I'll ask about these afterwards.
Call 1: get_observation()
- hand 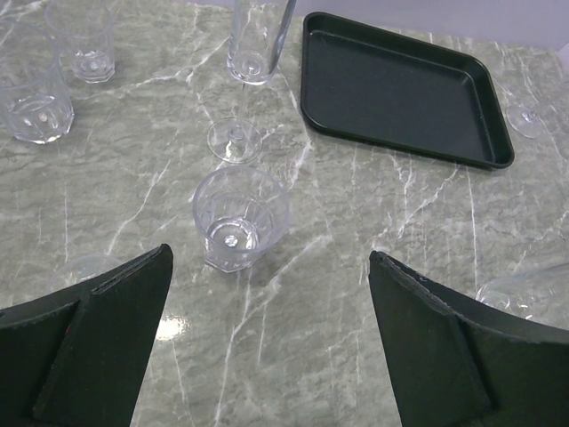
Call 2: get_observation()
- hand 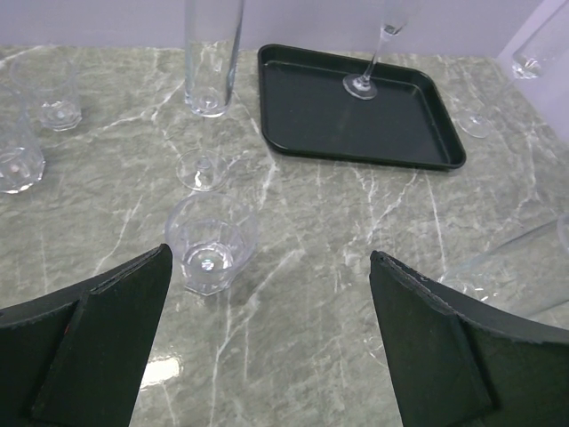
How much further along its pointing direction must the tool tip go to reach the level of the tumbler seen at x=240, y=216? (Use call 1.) It's 17 cm.
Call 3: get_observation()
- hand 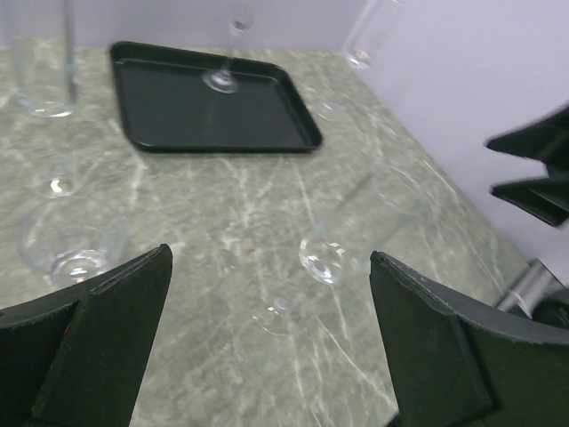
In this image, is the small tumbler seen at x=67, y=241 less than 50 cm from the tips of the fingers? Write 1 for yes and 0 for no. 1
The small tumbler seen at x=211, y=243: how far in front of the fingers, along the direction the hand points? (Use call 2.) 15 cm in the pointing direction.
